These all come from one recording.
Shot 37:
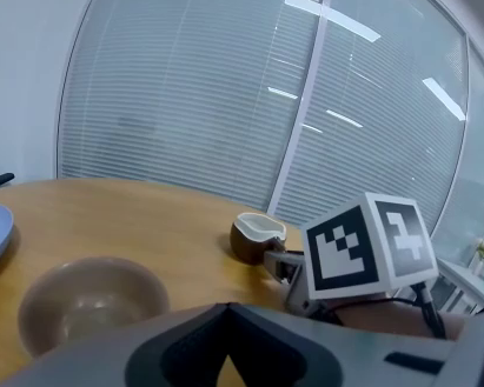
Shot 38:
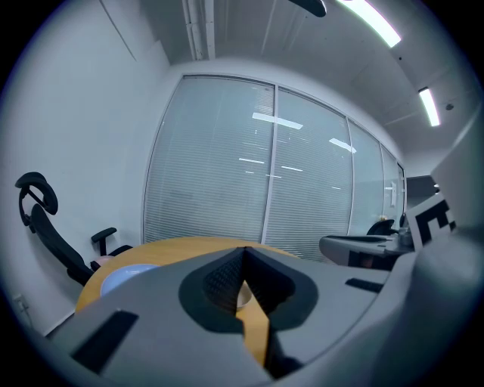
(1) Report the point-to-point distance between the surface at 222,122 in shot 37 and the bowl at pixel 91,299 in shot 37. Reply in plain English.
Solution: They're about 64.4 centimetres apart.
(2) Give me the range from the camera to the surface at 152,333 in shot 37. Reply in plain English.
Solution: 5.4 centimetres from the camera.
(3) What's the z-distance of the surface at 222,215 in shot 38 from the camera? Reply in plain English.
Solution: 86.7 centimetres.
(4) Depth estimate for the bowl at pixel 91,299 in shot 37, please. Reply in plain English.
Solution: The camera is 11.3 centimetres from the bowl at pixel 91,299 in shot 37.
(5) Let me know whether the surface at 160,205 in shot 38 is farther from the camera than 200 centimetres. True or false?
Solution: False.
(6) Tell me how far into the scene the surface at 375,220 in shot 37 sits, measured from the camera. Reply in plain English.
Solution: Estimated at 9.9 centimetres.
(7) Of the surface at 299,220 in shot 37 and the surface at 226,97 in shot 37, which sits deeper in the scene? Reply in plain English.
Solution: That would be the surface at 299,220 in shot 37.
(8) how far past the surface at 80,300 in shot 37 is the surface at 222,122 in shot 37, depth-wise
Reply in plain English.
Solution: Roughly 53.8 centimetres farther from the camera.
